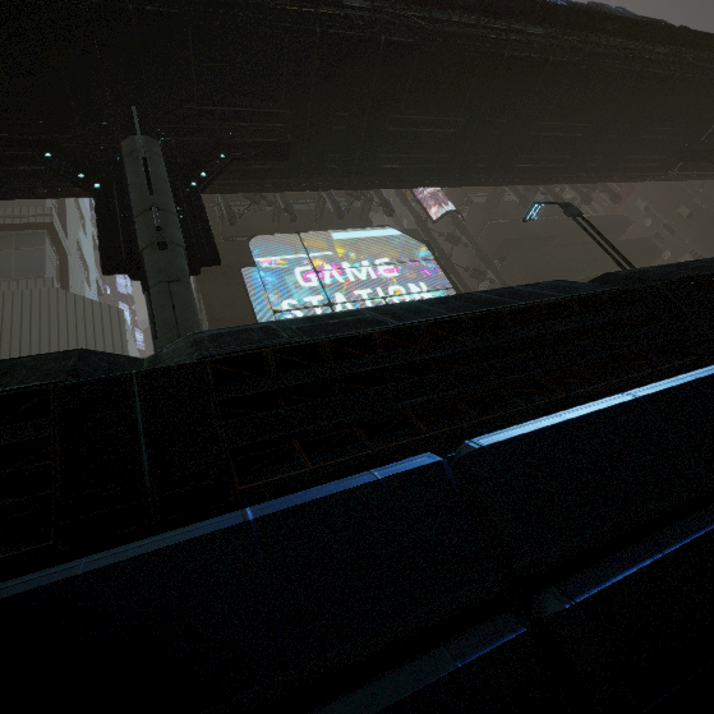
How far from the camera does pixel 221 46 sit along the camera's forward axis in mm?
9930

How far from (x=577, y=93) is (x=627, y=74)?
1.95m

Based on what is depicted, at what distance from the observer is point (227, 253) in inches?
731

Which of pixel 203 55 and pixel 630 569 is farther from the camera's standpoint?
pixel 203 55

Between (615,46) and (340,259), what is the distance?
12.3 meters

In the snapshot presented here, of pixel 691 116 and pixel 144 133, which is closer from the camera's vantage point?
pixel 144 133

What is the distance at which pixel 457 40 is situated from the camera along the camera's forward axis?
12036 mm

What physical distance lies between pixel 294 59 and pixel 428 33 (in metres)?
3.78

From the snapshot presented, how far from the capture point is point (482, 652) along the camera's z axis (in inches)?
75.4

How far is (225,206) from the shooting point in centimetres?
1799

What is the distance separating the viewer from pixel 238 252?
739 inches

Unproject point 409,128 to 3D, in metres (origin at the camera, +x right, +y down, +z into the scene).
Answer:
(1.67, -7.32, 13.49)

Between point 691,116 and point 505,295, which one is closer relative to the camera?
point 505,295

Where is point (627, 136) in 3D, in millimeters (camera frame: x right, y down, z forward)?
(11201, -9130, 17586)

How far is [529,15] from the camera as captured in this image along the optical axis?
1288cm

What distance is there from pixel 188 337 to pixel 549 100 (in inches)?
635

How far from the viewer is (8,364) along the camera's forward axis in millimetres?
3304

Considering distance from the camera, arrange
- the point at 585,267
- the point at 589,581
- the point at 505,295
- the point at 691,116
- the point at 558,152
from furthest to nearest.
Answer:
the point at 585,267 → the point at 691,116 → the point at 558,152 → the point at 505,295 → the point at 589,581

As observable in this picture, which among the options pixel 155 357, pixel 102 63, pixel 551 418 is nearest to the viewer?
pixel 551 418

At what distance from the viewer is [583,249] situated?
25537mm

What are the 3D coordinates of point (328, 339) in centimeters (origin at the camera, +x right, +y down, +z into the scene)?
(-25, -15, 354)

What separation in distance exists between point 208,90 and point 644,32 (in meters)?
15.1

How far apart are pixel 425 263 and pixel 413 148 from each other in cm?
727
